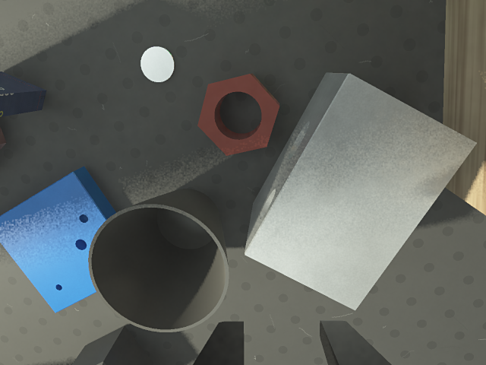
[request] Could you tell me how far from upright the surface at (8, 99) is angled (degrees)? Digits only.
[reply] 0
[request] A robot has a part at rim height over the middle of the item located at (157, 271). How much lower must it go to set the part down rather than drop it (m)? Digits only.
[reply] 0.062
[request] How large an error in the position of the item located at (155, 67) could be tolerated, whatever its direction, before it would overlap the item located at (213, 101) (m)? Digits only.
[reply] 0.023
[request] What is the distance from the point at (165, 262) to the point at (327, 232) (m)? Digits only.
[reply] 0.109
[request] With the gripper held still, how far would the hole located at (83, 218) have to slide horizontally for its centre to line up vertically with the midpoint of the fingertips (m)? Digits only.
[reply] 0.119
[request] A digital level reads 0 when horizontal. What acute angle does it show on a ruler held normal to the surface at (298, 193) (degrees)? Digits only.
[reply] 90
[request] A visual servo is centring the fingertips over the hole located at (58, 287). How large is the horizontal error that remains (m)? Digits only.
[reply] 0.155
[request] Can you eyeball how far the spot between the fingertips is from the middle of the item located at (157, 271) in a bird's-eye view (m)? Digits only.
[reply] 0.060
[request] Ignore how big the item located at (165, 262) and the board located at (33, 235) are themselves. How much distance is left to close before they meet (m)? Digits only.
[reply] 0.015
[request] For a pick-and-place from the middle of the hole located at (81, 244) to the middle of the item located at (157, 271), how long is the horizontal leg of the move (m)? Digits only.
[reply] 0.067
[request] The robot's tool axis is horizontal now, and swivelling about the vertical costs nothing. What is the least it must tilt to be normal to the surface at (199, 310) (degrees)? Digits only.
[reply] 10
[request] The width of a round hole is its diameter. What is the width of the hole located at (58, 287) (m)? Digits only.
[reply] 0.004
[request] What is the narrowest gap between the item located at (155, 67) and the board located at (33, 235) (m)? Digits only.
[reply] 0.069
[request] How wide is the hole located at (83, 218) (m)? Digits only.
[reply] 0.006
